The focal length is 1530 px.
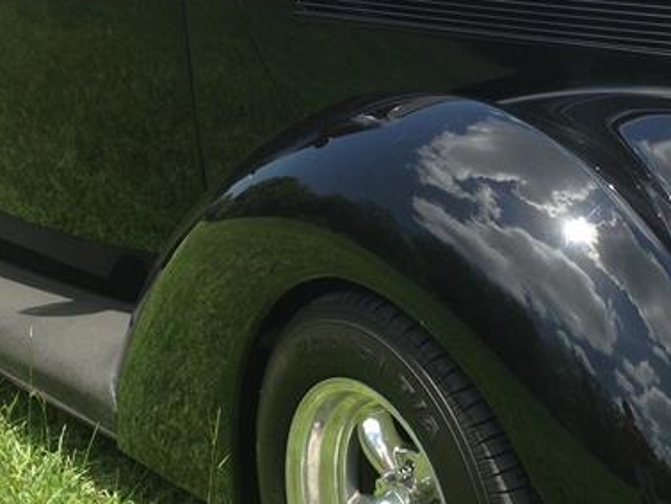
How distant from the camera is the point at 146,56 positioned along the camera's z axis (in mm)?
3335

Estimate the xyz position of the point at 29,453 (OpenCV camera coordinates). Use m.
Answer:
(-0.66, 0.43, 3.45)

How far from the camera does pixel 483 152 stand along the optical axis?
235cm

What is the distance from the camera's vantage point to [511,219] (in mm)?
2239

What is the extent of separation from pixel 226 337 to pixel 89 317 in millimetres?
843

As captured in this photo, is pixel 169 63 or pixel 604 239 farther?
pixel 169 63

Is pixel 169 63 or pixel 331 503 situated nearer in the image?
pixel 331 503

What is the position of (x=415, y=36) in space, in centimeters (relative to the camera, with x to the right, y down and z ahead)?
(15, -40, 280)

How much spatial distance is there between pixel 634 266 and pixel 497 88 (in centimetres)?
64

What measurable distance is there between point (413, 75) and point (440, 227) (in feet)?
2.02

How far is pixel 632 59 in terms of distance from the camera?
8.34 ft

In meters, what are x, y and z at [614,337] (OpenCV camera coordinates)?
(0.39, 0.12, 2.13)

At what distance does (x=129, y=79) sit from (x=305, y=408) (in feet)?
3.62

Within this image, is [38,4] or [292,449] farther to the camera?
[38,4]

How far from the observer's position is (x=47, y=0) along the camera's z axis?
3.55m

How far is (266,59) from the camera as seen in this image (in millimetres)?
3079

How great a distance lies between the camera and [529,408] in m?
2.18

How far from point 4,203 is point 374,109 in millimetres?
1628

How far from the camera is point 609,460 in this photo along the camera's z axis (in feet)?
6.93

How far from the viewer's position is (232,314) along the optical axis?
2672 millimetres

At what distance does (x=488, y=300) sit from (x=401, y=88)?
0.75m

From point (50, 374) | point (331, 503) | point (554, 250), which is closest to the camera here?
point (554, 250)

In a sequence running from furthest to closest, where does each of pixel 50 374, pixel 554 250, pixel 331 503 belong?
pixel 50 374 > pixel 331 503 > pixel 554 250
